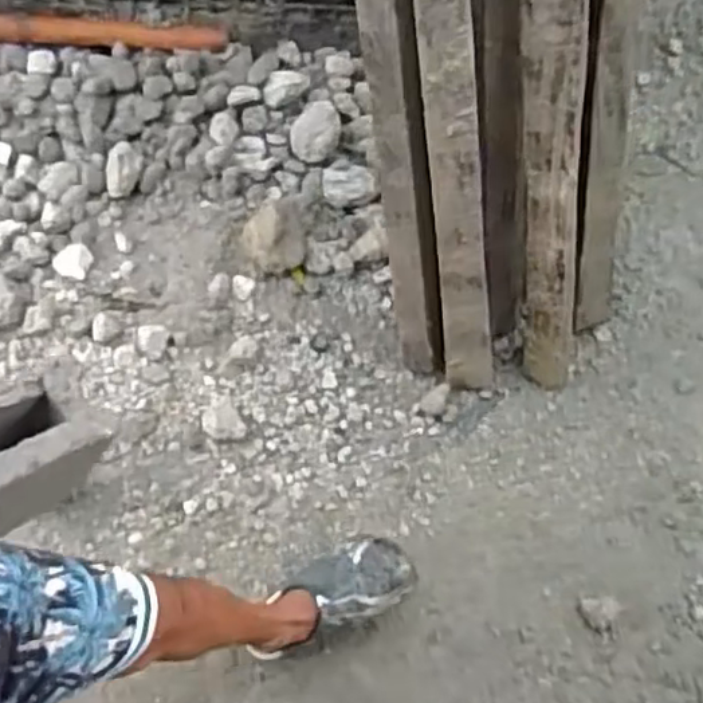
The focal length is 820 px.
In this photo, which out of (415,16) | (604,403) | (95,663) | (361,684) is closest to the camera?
(95,663)

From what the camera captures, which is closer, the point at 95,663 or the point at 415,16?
the point at 95,663

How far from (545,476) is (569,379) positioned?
7.20 inches

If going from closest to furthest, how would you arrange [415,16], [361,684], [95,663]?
[95,663]
[415,16]
[361,684]

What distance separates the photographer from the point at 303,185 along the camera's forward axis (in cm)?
151.3

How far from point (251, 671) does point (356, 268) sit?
705mm

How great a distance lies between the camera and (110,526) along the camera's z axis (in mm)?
1249

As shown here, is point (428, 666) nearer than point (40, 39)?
Yes

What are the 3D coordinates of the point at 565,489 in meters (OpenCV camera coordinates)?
(0.339, 0.224, 1.346)

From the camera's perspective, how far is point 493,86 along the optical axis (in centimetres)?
117.7

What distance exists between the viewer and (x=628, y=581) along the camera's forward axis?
4.202 feet

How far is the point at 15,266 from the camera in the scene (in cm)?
143.2

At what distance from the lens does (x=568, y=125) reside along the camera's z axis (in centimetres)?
115.1

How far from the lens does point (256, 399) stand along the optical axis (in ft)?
4.450

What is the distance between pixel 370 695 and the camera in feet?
3.793

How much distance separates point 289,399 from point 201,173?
1.519 feet

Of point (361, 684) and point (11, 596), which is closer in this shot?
point (11, 596)

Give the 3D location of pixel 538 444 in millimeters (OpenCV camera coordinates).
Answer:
(302, 156, 1374)

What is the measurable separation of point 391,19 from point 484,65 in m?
0.164

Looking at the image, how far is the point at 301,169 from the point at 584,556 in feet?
2.702

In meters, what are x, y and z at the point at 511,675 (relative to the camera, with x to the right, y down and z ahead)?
(0.226, 0.467, 1.183)

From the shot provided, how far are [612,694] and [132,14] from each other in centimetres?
141.5

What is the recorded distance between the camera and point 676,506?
4.448ft
